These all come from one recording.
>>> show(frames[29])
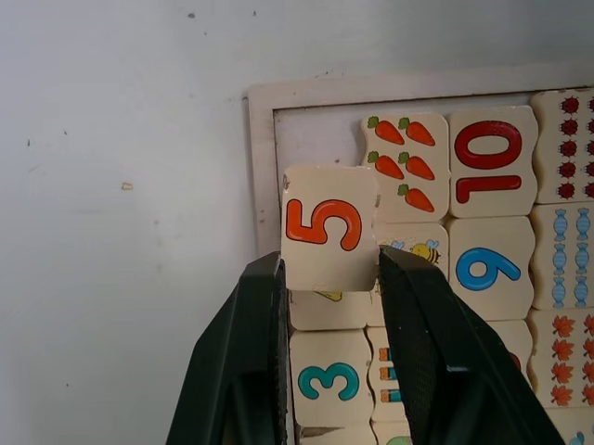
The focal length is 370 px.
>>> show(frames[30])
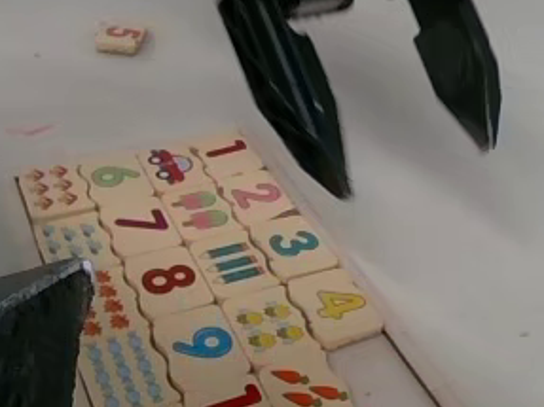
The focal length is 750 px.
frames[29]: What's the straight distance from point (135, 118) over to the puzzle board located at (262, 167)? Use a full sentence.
The puzzle board located at (262, 167) lies at a distance from point (135, 118) of about 1.9 in.

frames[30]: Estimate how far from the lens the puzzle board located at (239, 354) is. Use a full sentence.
The scene depth at the puzzle board located at (239, 354) is 10.5 in.

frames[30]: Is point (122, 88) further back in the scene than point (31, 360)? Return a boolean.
true

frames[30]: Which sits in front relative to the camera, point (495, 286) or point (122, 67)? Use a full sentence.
Of point (495, 286) and point (122, 67), nearest the camera position is point (495, 286).

